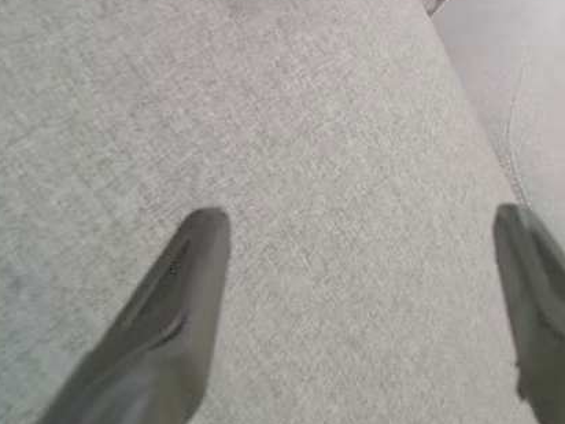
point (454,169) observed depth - 12.3 inches
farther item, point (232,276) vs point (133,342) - point (232,276)
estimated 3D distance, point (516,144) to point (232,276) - 20.7 inches
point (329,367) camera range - 7.5 inches
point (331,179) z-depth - 8.6 inches
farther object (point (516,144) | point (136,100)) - point (516,144)
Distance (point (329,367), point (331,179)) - 2.4 inches
